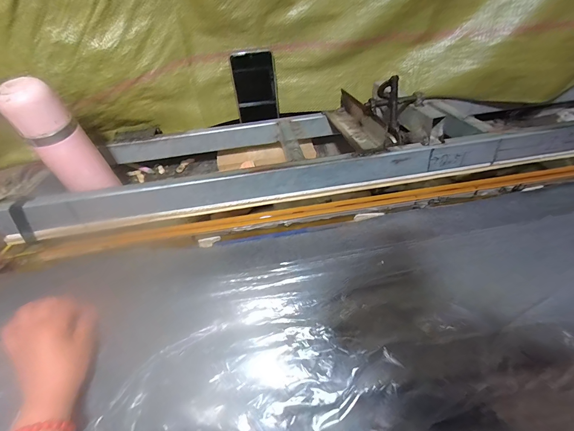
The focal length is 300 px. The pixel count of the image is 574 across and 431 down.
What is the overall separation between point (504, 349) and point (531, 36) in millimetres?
445

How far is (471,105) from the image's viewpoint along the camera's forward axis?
0.554 metres

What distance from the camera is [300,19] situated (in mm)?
488

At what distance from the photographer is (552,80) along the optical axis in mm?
509

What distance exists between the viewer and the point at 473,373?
0.355m

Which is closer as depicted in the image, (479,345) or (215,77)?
(479,345)

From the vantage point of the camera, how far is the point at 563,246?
1.442 feet

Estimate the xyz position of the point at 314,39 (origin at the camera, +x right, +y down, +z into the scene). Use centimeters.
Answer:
(4.8, -30.0, 51.0)

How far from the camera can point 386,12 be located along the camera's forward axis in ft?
1.555

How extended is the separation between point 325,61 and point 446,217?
1.114ft

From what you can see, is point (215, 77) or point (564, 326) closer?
point (564, 326)

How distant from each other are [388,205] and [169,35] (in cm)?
44.1

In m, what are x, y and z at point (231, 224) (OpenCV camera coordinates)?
(-0.086, 0.014, 0.468)

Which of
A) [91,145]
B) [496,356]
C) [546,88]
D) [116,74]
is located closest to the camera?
[496,356]

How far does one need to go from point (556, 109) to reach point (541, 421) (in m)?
0.567

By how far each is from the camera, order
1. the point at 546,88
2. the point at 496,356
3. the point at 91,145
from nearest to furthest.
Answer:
the point at 496,356
the point at 91,145
the point at 546,88

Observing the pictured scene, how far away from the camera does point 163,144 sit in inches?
21.50

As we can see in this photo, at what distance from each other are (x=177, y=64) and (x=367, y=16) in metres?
0.322

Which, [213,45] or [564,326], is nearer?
[564,326]

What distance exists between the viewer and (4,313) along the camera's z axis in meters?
0.407

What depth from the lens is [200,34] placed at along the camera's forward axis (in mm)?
488

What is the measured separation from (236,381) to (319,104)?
0.491m

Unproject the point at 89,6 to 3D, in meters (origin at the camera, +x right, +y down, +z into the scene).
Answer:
(-0.272, -0.288, 0.413)
